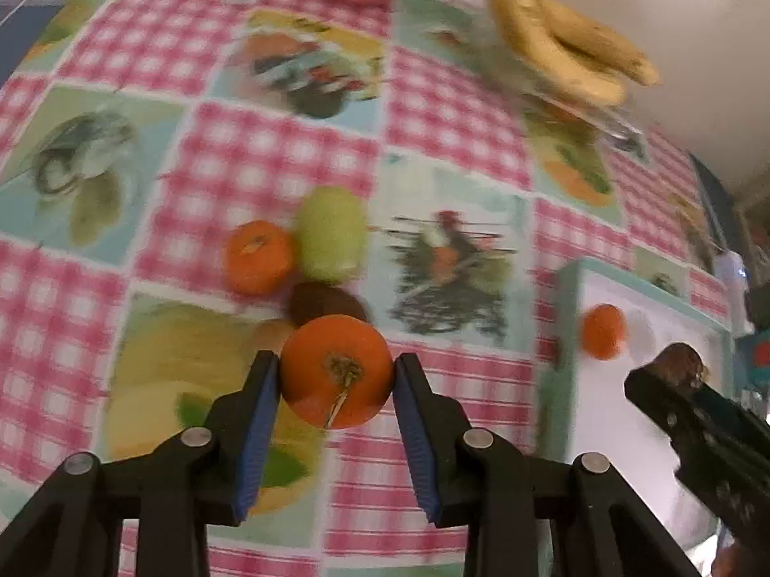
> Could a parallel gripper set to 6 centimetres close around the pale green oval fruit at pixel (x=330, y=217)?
yes
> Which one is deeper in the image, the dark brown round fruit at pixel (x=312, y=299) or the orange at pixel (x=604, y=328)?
The orange is further.
